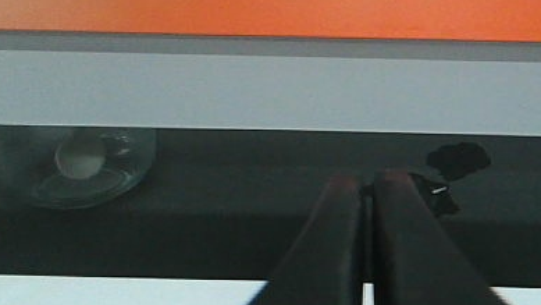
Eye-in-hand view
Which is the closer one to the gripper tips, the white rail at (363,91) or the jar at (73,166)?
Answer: Comparing the white rail at (363,91) with the jar at (73,166), the fingertips are nearer to the white rail.
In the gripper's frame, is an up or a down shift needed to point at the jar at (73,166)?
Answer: For pointing at the jar at (73,166), the required vertical shift in the gripper frame is down.
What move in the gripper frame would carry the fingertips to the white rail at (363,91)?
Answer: Using the gripper's own axes, the move from the fingertips to the white rail at (363,91) is 0.2 cm to the right, 2.8 cm down and 11.8 cm forward.
